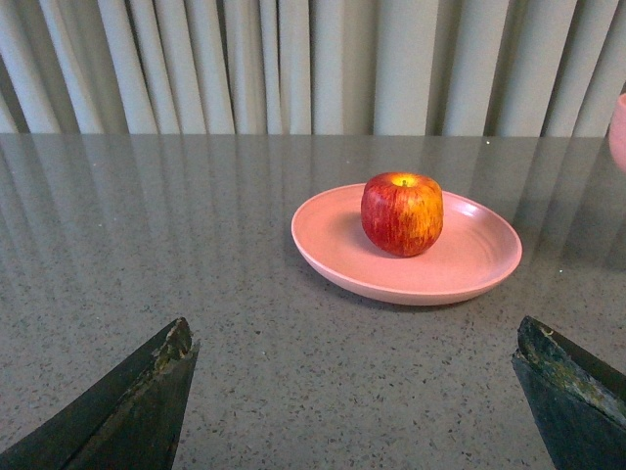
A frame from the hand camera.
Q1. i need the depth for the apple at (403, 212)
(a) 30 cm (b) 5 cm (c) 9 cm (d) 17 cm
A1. (a)

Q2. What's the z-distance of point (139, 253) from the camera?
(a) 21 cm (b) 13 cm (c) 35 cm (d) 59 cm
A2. (c)

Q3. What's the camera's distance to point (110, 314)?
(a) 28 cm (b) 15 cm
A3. (a)

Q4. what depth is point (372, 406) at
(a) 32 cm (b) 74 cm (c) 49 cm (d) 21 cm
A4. (d)

